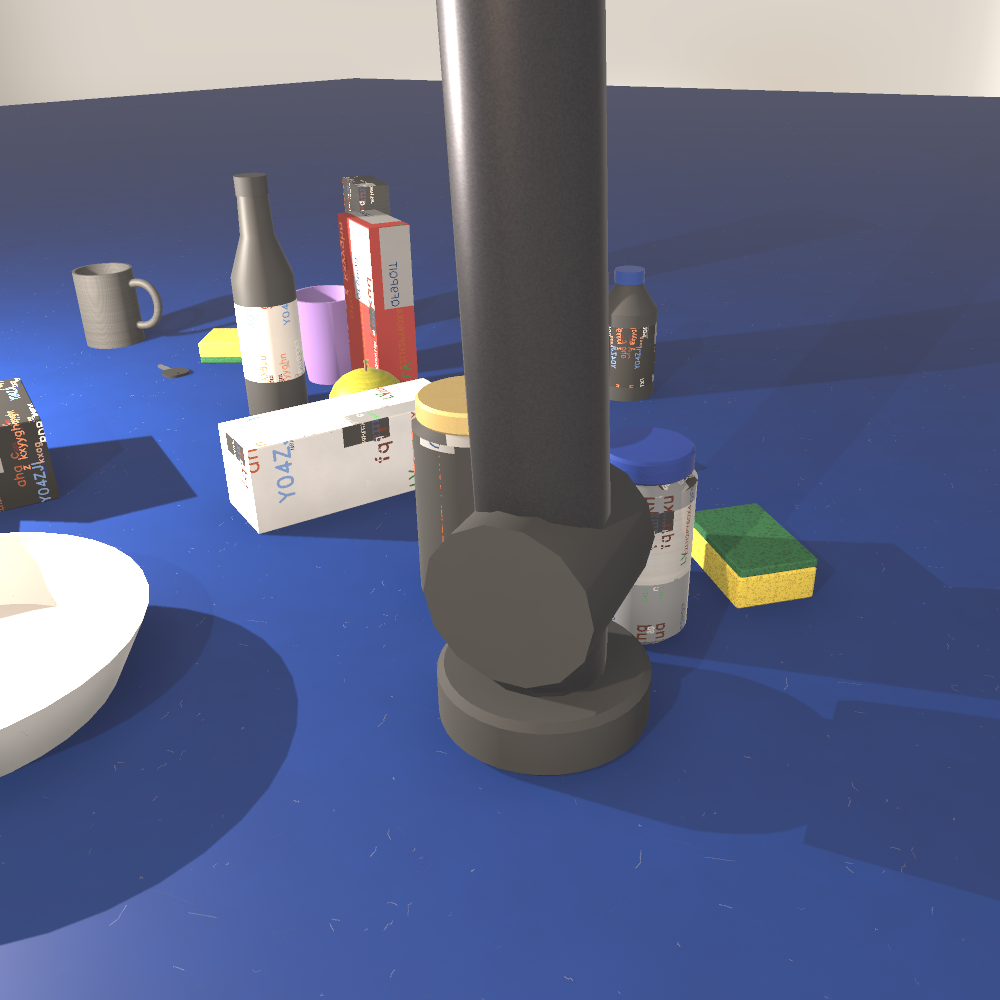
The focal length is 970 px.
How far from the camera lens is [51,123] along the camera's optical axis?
3.93 metres

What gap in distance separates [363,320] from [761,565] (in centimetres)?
48.5

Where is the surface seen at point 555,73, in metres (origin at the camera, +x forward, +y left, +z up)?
(0.387, -0.022, 0.170)

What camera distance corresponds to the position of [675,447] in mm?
577

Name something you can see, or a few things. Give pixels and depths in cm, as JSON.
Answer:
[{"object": "box", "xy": [321, 456], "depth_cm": 76.1}]

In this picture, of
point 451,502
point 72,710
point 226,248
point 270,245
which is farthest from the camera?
point 226,248

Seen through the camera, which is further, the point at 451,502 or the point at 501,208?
the point at 451,502

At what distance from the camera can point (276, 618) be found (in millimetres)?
651

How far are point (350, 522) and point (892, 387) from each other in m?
0.61

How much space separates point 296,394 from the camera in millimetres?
972

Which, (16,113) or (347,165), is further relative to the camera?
(16,113)

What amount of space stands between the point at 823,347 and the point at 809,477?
0.38m

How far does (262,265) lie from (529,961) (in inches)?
27.13

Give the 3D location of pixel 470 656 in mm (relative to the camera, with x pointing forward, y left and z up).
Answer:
(502, 15, -81)

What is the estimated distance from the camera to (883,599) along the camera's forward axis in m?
0.66

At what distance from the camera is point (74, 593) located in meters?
0.66

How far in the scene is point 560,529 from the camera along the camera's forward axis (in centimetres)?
46.8

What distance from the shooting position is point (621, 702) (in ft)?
1.67
